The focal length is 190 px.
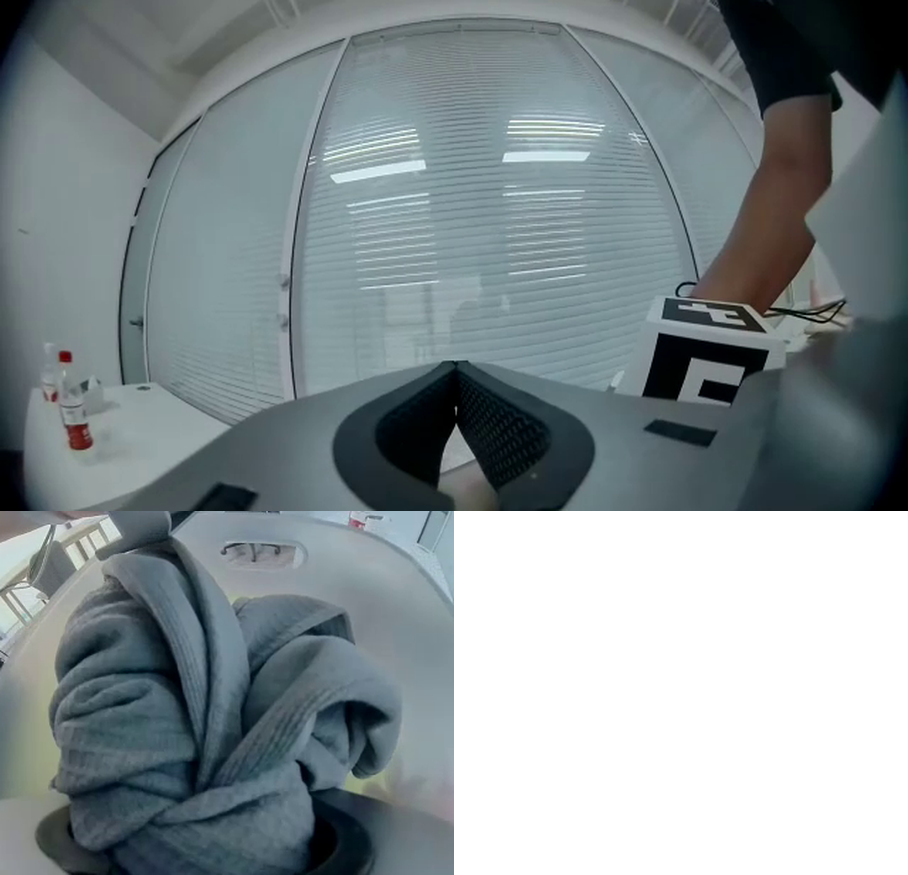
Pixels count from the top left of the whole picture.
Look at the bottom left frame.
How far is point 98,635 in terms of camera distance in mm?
79

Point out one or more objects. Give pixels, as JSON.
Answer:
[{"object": "bunched grey garment", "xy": [199, 736]}, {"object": "basket", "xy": [424, 657]}]

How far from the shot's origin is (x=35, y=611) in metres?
1.607

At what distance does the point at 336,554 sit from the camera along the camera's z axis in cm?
48.6

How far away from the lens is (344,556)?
0.477 meters

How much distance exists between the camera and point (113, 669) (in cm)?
7.9

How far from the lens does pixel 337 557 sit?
486 millimetres

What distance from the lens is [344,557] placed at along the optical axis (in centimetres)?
47.7

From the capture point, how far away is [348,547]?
0.495m
